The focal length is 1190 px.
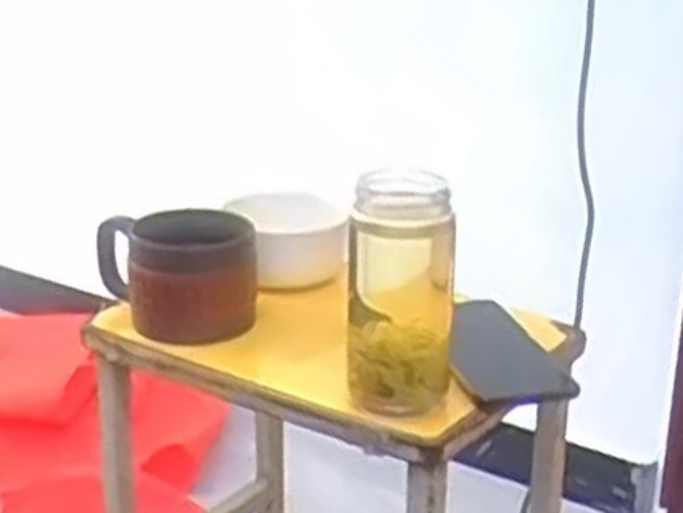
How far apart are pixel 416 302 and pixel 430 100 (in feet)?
2.69

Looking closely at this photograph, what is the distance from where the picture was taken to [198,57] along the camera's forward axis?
1.97 m

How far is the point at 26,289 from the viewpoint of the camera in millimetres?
1916

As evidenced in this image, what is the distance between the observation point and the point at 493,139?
58.53 inches

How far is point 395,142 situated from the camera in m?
1.64

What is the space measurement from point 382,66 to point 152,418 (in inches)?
21.90

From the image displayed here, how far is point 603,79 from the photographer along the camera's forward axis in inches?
48.74

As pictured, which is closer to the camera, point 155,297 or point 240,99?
point 155,297

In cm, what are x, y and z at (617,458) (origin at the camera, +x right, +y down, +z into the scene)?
(33.5, 24.5, 143.2)

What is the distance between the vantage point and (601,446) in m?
1.43

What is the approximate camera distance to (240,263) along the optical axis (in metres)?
0.89

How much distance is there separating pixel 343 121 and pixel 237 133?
27.0 cm

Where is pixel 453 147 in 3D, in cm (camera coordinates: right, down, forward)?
(14.7, -14.3, 155.9)

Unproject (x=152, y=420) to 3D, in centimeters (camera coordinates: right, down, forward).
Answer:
(-22.8, 19.7, 144.2)

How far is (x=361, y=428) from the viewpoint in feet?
2.54

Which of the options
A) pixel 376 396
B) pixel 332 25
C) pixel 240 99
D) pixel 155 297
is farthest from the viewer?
pixel 240 99

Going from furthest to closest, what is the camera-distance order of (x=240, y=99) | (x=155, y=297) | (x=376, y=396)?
(x=240, y=99) → (x=155, y=297) → (x=376, y=396)

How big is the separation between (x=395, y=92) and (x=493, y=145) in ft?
0.59

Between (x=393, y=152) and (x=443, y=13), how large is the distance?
0.26 meters

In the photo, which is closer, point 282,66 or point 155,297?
point 155,297

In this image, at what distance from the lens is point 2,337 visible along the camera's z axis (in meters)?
1.83

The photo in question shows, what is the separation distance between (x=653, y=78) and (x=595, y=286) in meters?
0.27

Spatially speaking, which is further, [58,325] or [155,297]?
[58,325]
